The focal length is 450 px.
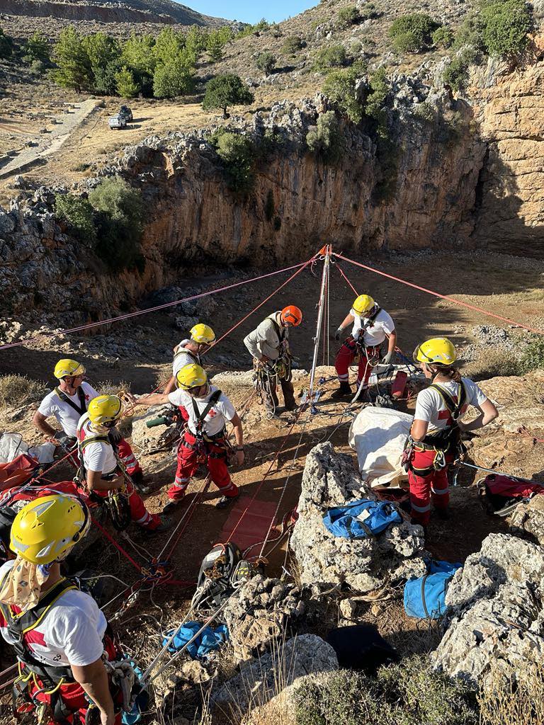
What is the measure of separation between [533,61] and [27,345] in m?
26.1

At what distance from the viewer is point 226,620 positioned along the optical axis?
3.43m

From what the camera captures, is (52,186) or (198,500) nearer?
(198,500)

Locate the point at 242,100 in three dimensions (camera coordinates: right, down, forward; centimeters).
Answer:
(-163, -1453, 2489)

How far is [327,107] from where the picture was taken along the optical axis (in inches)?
832

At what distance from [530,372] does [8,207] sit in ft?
45.4

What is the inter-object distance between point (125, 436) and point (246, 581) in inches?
171

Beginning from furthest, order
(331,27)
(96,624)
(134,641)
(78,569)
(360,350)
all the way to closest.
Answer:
1. (331,27)
2. (360,350)
3. (78,569)
4. (134,641)
5. (96,624)

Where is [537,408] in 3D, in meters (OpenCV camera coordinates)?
(3.80, 0.65, 6.43)

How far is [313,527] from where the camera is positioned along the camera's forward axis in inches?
161

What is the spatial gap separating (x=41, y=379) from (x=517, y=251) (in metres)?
25.8

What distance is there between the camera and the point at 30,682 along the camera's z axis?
265 centimetres

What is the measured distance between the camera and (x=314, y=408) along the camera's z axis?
24.2 feet

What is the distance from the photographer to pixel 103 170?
1530 centimetres

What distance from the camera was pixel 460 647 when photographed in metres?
2.63

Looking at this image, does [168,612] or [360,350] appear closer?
[168,612]

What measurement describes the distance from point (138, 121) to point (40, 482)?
2421 centimetres

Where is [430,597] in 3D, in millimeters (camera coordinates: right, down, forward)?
(1209, 1794, 3424)

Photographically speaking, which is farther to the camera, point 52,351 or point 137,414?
point 52,351

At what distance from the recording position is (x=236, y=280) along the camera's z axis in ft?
66.1

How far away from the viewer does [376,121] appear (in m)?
22.7

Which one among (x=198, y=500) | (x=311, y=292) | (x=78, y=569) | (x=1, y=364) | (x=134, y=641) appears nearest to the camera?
(x=134, y=641)

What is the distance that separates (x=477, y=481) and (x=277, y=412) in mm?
3177
